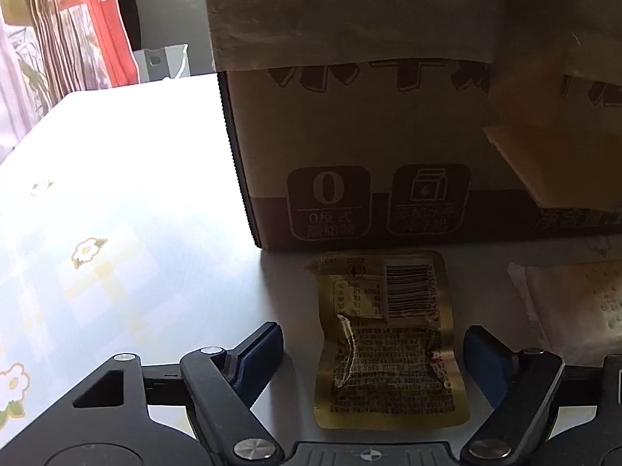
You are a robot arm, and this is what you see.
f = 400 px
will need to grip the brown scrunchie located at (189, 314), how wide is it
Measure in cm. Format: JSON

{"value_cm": null}

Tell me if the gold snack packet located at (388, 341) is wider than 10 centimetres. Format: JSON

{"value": false}

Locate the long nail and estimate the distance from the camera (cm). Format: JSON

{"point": null, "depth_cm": null}

